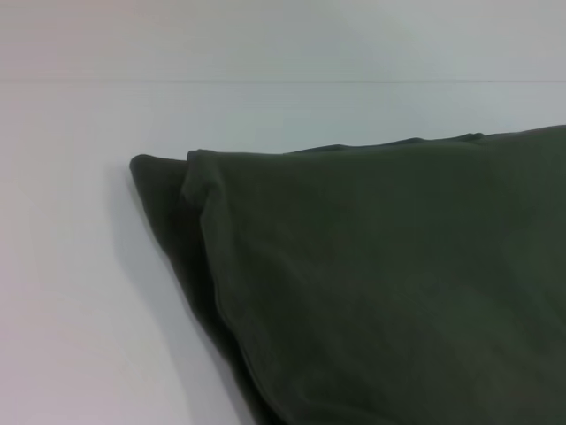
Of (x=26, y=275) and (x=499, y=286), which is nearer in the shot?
(x=26, y=275)

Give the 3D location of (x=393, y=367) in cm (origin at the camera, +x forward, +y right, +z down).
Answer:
(23.8, 5.1, 6.6)

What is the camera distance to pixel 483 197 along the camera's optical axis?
0.35 meters

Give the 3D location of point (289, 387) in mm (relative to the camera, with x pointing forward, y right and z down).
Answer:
(218, 5, 69)

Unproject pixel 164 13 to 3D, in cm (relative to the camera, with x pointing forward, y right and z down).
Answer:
(42.0, -8.6, -15.6)

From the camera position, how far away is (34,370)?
0.20 m

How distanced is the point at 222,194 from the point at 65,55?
154 mm

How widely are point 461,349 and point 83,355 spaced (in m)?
0.17

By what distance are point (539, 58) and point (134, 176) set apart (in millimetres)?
500

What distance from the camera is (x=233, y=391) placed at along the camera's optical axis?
0.21 metres

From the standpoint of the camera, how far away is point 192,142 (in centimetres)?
31.8

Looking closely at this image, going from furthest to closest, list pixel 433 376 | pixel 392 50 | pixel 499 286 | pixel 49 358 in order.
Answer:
1. pixel 392 50
2. pixel 499 286
3. pixel 433 376
4. pixel 49 358

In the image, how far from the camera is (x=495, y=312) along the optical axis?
0.930 feet

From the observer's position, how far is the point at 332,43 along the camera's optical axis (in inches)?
18.43

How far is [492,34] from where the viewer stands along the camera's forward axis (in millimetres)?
602

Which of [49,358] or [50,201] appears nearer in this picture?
[49,358]

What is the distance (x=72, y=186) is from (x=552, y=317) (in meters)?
0.26

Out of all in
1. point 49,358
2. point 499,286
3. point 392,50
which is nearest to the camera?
point 49,358

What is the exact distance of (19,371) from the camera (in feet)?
0.65

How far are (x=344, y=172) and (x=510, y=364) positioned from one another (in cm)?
13.8

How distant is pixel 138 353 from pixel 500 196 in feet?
0.85

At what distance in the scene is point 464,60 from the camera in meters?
0.53
